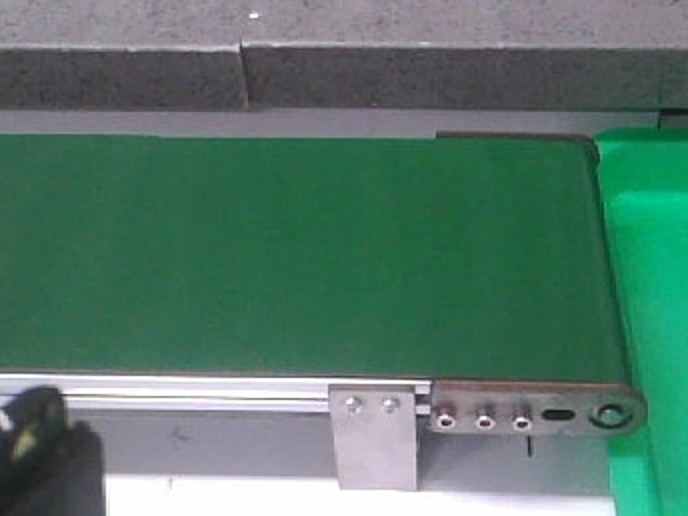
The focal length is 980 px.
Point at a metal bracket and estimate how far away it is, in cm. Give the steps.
Pixel: (375, 417)
Opposite edges: (333, 437), (417, 437)
Size in the image = 417 - 333 = 84 px
Real size ≈ 3.4 cm
Depth = focal length · real size / size in the image = 980 · 3.4 / 84 = 39.7 cm
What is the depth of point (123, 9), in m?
0.548
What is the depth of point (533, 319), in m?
0.397
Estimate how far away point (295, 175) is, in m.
0.466
